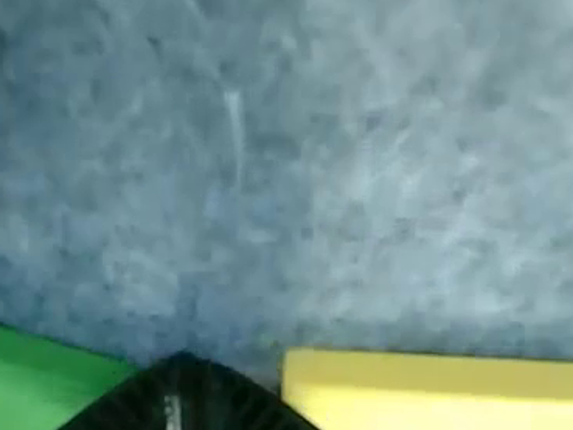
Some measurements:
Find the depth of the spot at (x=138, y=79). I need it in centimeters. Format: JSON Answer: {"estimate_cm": 8.7}
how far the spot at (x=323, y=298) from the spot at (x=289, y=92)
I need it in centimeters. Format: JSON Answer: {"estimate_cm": 3.3}
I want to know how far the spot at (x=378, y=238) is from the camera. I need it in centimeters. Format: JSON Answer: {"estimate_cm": 9.9}
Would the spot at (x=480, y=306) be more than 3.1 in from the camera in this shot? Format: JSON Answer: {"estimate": true}
